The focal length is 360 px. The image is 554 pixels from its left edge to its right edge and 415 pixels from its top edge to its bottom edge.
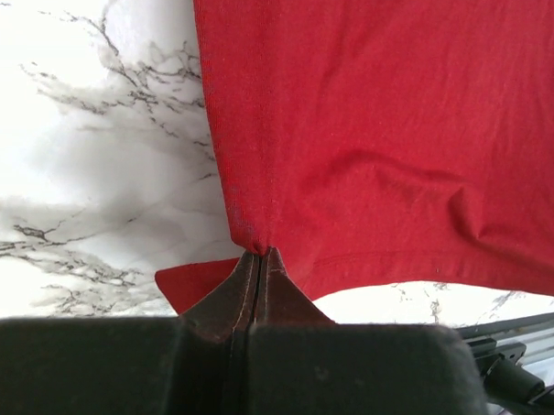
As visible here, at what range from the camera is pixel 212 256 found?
0.801ft

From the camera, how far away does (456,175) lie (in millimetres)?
329

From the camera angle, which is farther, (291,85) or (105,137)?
(291,85)

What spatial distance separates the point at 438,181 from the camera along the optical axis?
320mm

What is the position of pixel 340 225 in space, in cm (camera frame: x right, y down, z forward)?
(5.0, 1.4, 28.3)

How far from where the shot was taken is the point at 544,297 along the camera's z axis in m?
0.583

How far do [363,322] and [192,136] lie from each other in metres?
0.245

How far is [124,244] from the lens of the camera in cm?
21.2

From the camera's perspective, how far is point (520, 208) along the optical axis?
0.373 metres

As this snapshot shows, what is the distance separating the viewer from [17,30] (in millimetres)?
162

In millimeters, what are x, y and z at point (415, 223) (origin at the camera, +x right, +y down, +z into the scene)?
(127, 14, 328)

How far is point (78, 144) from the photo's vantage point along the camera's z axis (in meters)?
0.186

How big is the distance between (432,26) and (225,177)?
197 mm

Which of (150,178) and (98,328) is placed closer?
(98,328)

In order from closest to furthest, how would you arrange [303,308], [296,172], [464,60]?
[303,308] → [296,172] → [464,60]

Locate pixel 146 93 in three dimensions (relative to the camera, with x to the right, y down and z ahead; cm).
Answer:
(-7.2, -6.2, 19.6)

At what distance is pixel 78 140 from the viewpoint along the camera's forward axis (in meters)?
0.185

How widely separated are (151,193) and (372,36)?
180 millimetres

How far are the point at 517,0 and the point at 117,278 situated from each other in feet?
1.213

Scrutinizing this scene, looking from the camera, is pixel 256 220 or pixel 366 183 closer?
pixel 256 220

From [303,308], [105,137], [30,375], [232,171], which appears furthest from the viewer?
[232,171]

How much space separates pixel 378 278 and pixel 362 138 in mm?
134

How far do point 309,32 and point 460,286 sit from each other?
0.353 meters
